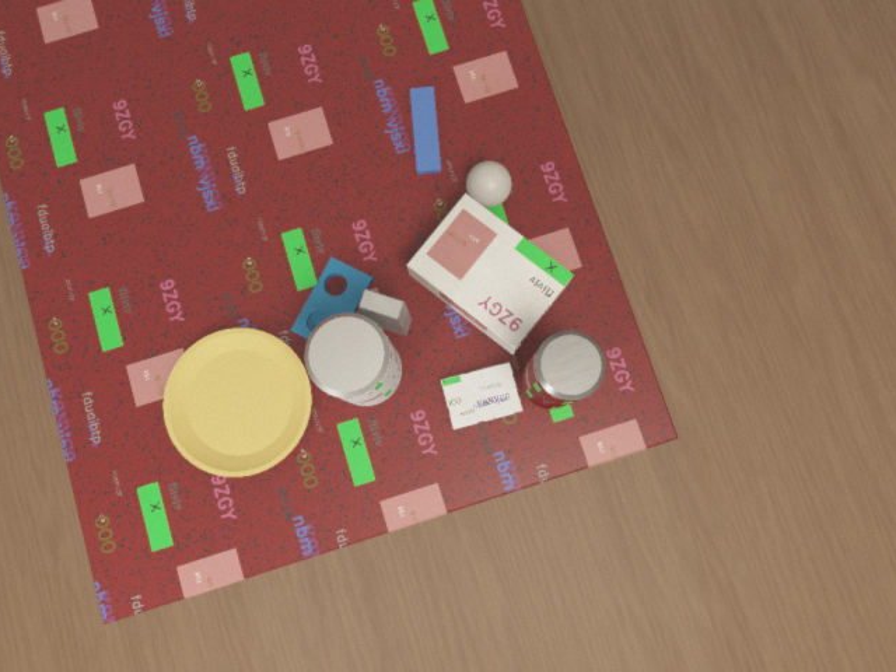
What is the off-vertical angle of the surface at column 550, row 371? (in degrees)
89 degrees.
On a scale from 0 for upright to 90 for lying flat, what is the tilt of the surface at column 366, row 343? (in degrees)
90 degrees.
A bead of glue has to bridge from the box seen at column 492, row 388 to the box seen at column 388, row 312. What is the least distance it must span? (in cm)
5.3 centimetres.
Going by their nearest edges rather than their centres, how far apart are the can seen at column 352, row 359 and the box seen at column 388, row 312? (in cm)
0.9 centimetres.
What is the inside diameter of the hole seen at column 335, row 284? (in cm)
2.2 centimetres.
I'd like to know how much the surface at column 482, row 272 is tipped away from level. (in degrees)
0 degrees.
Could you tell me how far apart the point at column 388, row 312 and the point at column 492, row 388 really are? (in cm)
13.1 centimetres.
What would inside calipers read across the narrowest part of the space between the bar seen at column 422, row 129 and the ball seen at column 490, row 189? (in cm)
3.0 centimetres.
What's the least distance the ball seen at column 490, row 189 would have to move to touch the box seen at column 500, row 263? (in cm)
0.4 centimetres.
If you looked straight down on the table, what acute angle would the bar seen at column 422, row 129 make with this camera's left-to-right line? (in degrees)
85 degrees.
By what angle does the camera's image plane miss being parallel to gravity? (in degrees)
81 degrees.
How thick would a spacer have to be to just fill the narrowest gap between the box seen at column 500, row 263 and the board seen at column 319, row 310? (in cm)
3.4 centimetres.
